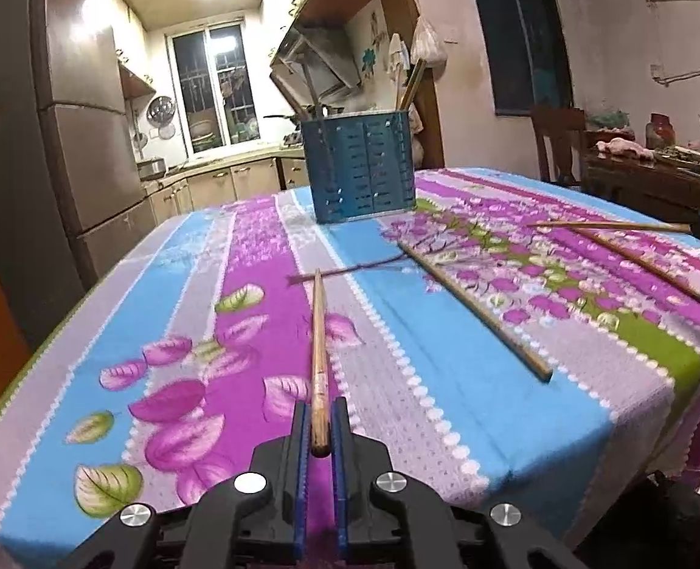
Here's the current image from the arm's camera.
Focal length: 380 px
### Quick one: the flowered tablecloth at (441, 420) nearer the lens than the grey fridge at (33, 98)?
yes

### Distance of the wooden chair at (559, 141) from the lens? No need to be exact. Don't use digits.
one thousand eight hundred fourteen millimetres

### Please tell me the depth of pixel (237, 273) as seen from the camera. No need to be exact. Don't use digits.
three hundred sixty-seven millimetres

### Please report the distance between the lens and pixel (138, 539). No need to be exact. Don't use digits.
fifty millimetres

